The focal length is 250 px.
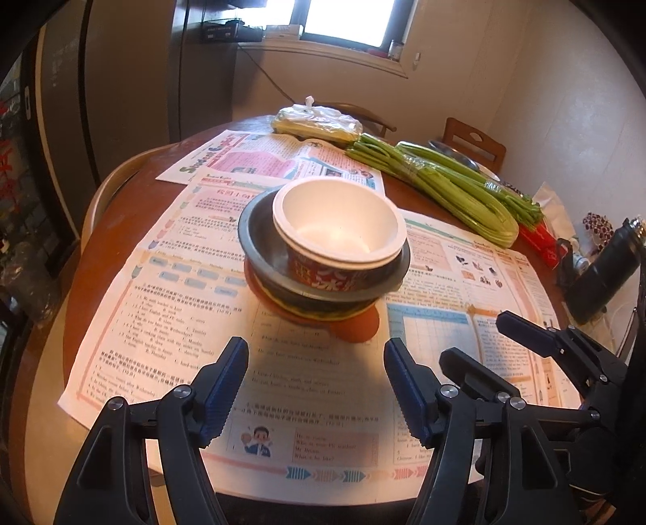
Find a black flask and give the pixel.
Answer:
[601,271]

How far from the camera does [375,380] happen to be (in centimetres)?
19.3

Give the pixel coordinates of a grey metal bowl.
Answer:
(259, 242)

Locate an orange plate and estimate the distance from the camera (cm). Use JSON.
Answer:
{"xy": [355, 327], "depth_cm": 19.2}

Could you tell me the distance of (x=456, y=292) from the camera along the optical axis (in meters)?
0.280

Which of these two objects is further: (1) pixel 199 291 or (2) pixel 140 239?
(2) pixel 140 239

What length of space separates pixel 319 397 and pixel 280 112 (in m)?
0.594

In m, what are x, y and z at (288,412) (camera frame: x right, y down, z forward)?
(-0.023, 0.101, 0.165)

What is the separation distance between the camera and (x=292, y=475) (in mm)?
133

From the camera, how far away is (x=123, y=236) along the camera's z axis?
0.237 meters

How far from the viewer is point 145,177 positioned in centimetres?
32.2

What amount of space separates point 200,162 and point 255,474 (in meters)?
0.452

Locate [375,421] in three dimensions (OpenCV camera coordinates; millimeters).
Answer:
(45, 115, 169)

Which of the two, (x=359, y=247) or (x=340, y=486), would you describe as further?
(x=359, y=247)

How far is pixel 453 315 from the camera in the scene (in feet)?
0.837

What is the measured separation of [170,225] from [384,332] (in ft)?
0.889

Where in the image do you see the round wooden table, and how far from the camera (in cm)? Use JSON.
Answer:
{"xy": [122, 226], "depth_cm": 24.7}

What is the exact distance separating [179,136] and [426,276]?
93.6 centimetres

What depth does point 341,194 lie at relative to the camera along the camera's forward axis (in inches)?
9.01

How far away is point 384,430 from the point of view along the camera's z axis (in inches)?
6.48

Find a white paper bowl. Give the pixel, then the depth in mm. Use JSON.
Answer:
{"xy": [338, 226], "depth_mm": 242}
